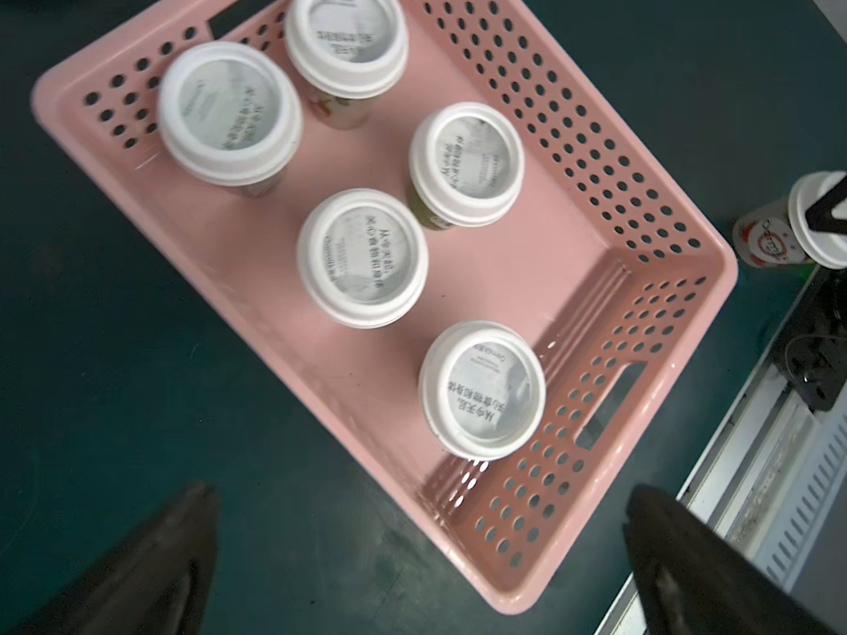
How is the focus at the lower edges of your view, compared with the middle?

Blurry at the edges, sharper in the middle.

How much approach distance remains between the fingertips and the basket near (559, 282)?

23.5 centimetres.

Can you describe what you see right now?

I see a pink plastic basket holding five white-lidded cups, with another similar cup off to the right and dark gripper fingers at the bottom.

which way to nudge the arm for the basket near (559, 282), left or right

Right.

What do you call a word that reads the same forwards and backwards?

A palindrome

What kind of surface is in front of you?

It is a dark, greenish, smooth-looking surface.

